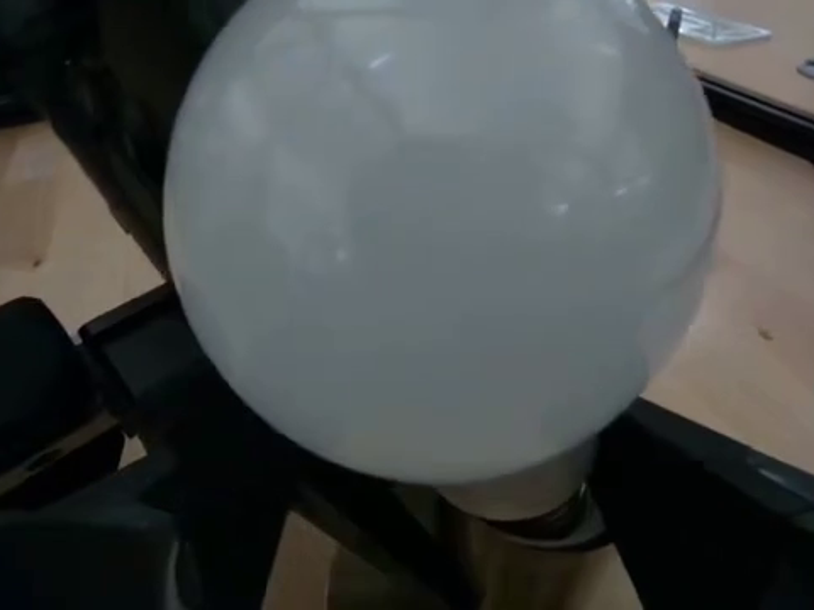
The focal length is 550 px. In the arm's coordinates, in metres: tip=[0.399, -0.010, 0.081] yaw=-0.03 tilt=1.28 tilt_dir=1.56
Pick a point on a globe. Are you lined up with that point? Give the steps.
Globe: at (440, 238)
Where the gripper would land, going straight down: (435, 598)
Error right in the image ≈ -0.001 m
Error up in the image ≈ -0.031 m, after correcting for the viewing angle (in raw pixels, the point is above the landing spot)
Image right, in the arm's axes = (cos(yaw), sin(yaw)) = (cos(-0.03), sin(-0.03)) = (1.000, -0.030)
Image up, in the arm's axes = (-sin(yaw), cos(yaw)) = (0.030, 1.000)
Move = error right · image right + error up · image up = -0.001 · (1.000, -0.030) + (-0.031) · (0.030, 1.000) = (-0.002, -0.031) m
New position = tip + move = (0.399, -0.010) + (-0.002, -0.031) = (0.397, -0.041) m
Distance to move = √((-0.002)² + (-0.031)²) = 0.031 m
Lined up (within 0.02 m)? 0.031 ≥ 0.02, so no
